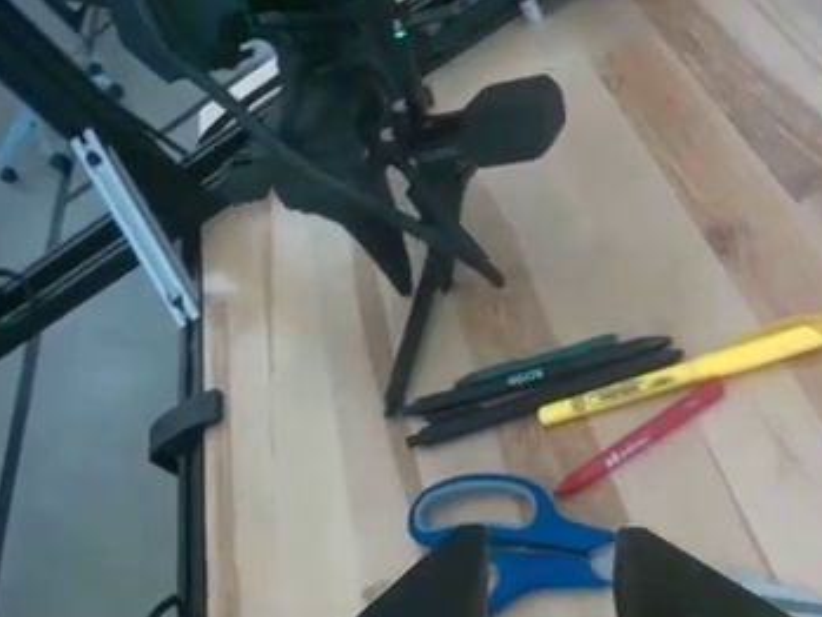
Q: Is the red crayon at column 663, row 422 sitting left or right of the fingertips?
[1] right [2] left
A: [1]
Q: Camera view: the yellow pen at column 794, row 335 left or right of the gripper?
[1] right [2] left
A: [1]
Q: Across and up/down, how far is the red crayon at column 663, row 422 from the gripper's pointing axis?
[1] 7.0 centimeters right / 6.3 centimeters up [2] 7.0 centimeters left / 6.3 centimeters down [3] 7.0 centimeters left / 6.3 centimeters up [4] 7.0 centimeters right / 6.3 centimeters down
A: [4]
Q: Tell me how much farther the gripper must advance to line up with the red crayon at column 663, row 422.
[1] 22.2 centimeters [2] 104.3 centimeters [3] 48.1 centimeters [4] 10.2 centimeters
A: [1]
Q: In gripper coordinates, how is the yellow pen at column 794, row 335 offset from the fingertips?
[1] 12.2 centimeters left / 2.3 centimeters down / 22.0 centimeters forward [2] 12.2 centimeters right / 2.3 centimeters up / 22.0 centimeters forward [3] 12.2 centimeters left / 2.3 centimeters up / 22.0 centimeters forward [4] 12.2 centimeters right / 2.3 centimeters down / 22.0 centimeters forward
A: [4]
